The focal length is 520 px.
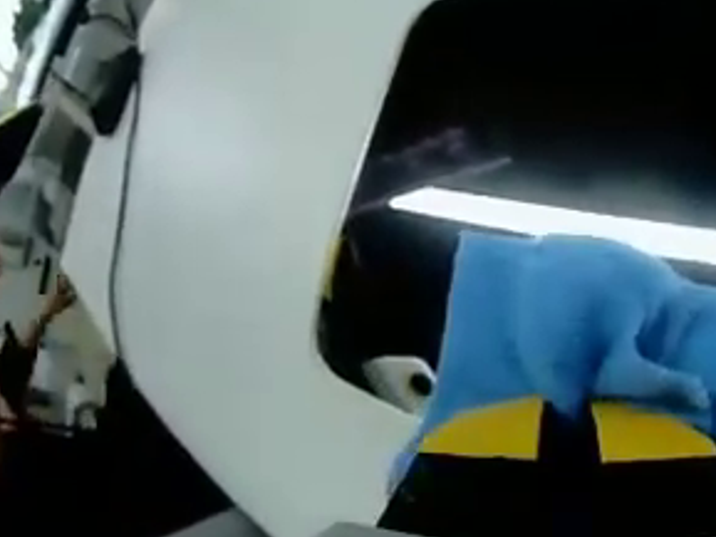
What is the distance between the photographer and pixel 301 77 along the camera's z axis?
0.26 meters

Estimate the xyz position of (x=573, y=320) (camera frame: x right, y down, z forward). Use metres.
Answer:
(0.044, 0.012, 0.101)

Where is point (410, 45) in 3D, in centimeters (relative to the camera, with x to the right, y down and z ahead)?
(1.8, -9.2, 20.2)

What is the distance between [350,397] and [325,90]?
0.14 metres

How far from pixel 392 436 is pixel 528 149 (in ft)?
0.36

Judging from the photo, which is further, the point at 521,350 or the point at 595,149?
the point at 595,149

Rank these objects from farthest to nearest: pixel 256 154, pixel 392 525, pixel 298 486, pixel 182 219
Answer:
pixel 182 219
pixel 256 154
pixel 298 486
pixel 392 525

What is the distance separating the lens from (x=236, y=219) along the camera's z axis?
0.28 m

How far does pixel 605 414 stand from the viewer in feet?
0.31

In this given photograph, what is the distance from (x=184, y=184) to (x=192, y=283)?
2.95 inches

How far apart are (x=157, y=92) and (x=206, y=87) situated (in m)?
0.12

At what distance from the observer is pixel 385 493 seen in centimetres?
17.8

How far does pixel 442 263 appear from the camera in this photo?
0.17 m

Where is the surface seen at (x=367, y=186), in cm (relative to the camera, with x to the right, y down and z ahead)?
(0.4, -3.1, 20.1)

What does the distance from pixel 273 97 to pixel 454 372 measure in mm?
199

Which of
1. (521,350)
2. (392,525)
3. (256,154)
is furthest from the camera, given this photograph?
(256,154)

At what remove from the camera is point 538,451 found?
0.293 feet

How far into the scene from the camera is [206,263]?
29.2cm

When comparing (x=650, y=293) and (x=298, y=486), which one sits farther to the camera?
(x=298, y=486)

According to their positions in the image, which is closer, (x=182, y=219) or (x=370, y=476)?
(x=370, y=476)

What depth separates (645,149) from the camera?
126 millimetres

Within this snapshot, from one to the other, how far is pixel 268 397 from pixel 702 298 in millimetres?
187

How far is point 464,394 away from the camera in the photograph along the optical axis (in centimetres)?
13.1
